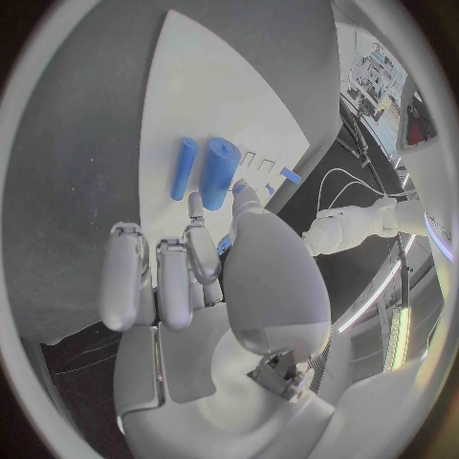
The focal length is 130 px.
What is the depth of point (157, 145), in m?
0.086
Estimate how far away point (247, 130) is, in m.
0.132
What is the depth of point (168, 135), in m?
0.086
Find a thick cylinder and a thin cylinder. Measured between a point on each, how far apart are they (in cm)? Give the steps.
Thick cylinder: pixel (221, 172), depth: about 11.2 cm
Thin cylinder: pixel (184, 169), depth: about 10.6 cm
Difference in the image plane: about 3.2 cm
Depth difference = 11.2 - 10.6 = 0.6 cm
Total distance = sqrt(difference in the image plane^2 + depth difference^2) = sqrt(3.2^2 + 0.6^2) = 3.3 cm
